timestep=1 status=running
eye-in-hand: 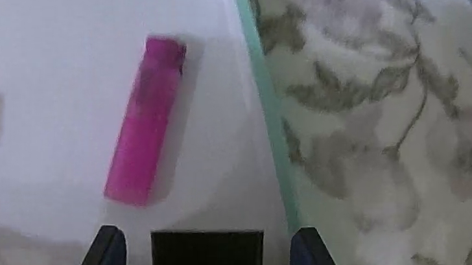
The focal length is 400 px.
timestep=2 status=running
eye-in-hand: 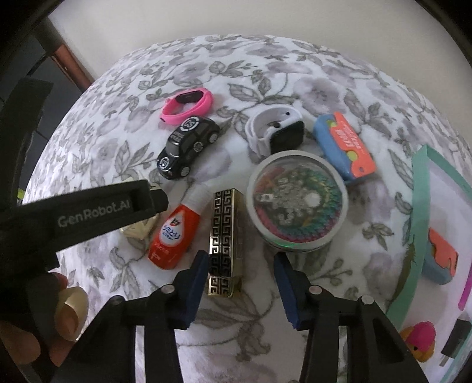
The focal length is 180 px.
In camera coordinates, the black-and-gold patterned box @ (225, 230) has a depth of 5.0 inches.
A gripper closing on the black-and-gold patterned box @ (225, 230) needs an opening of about 1.0 inches.
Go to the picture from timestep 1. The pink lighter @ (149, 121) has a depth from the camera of 6.9 inches.
